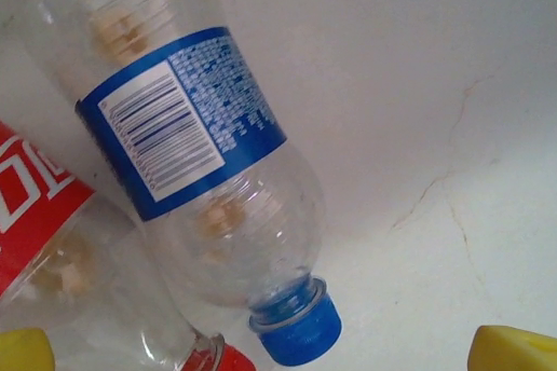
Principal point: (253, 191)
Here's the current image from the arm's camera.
Q1. Please report the offset of the blue label from the fingertips as a signed x, y, z triple in centimeters along the camera axes x right, y up, z forward.
A1. (-2.1, 5.4, 2.5)

Q2. Give the bottle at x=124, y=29's location relative to the fingertip point as (x, y, z) in centimeters; axes follow the camera with x right, y up, z forward.
A2. (-3.7, 7.9, 2.3)

